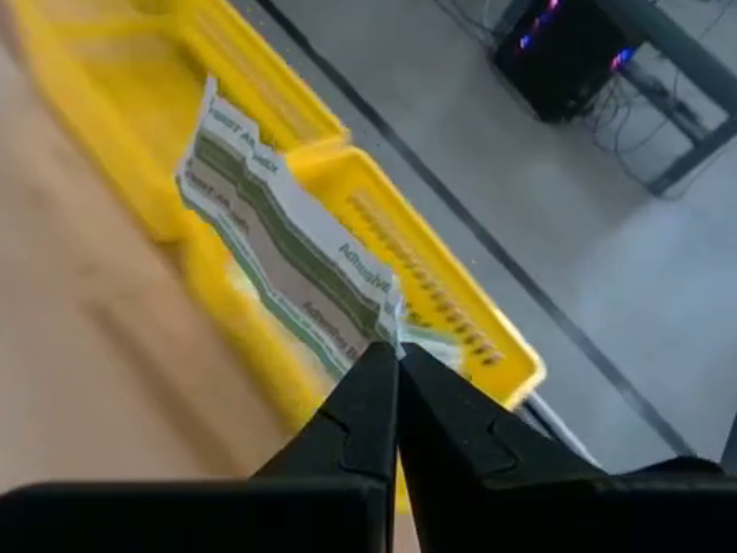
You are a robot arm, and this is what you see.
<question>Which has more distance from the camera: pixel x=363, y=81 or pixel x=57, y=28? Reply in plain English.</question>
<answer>Pixel x=363, y=81 sits farther back.</answer>
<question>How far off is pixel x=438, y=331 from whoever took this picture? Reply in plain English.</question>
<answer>I'd estimate 0.28 metres.</answer>
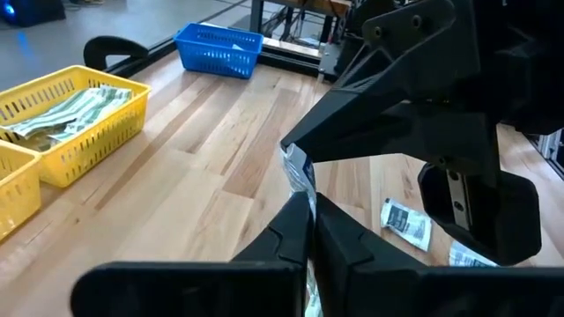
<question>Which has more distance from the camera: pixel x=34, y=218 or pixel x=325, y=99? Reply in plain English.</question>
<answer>Pixel x=34, y=218 sits farther back.</answer>
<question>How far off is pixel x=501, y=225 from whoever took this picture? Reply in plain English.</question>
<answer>I'd estimate 0.13 metres.</answer>
